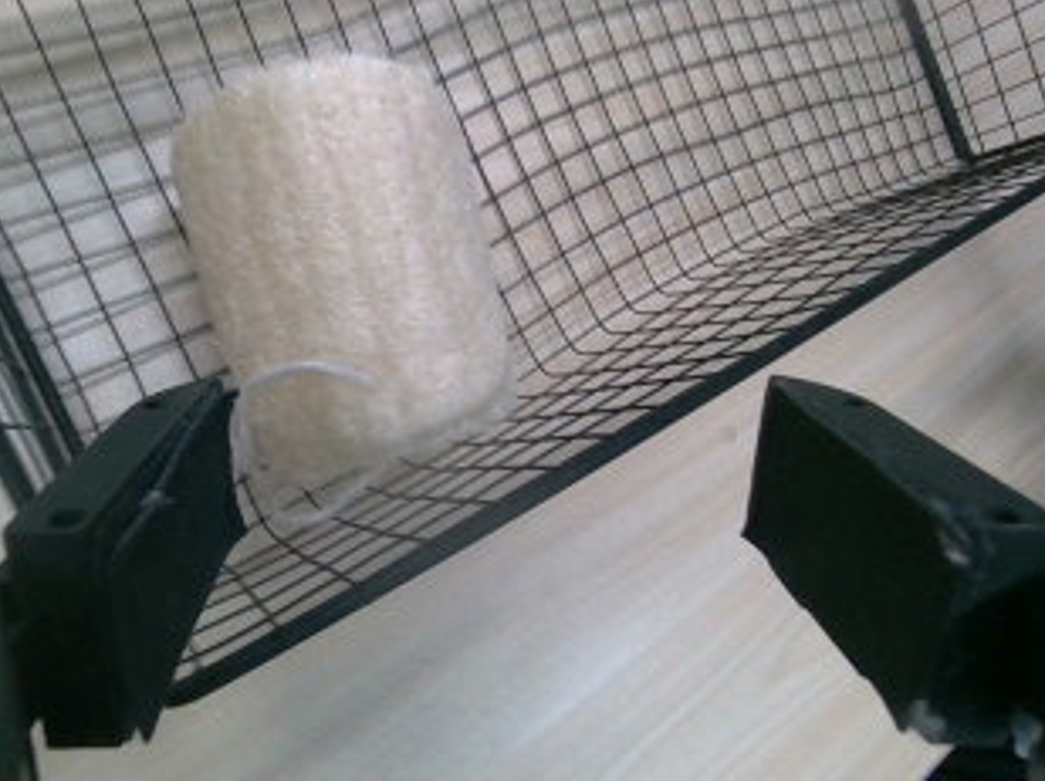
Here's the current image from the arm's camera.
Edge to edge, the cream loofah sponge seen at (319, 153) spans 6 cm.
